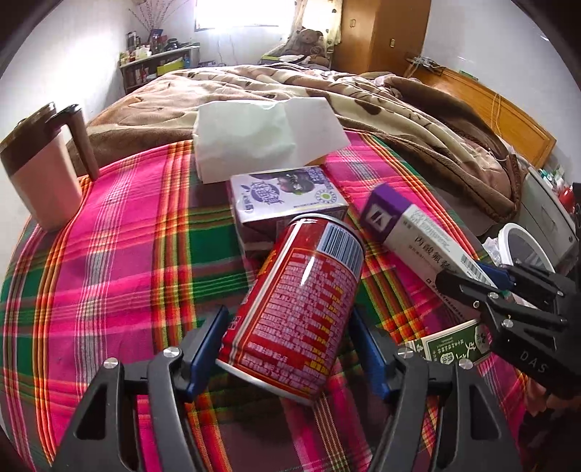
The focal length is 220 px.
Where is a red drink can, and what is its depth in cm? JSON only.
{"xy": [301, 301], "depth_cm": 8.8}
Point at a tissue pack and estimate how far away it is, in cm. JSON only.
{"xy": [261, 142], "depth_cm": 17.6}
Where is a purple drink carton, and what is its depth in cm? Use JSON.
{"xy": [286, 203], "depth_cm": 13.7}
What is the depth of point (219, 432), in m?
0.085
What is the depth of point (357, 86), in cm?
70.7
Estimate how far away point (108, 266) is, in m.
0.134
